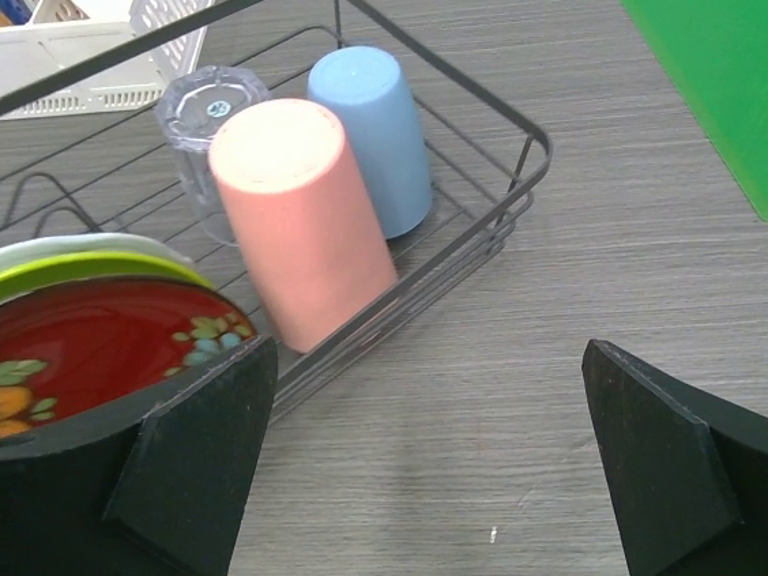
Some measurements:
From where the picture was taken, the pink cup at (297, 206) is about 9.5 inches away.
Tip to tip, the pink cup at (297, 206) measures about 4.8 inches.
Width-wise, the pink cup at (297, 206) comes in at 2.7 inches.
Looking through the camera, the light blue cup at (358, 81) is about 11.7 inches away.
